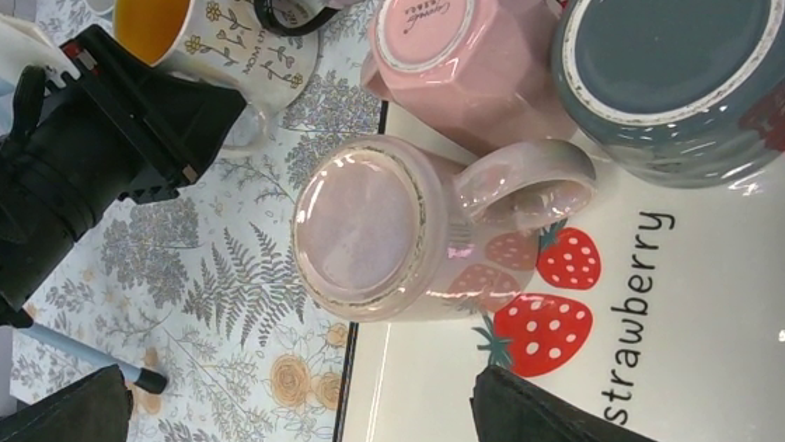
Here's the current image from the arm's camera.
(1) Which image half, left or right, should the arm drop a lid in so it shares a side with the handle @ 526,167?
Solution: right
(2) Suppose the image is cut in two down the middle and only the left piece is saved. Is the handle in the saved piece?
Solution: no
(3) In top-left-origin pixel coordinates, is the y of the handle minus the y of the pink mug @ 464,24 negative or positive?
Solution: positive
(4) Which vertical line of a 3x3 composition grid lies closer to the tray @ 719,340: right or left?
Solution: right
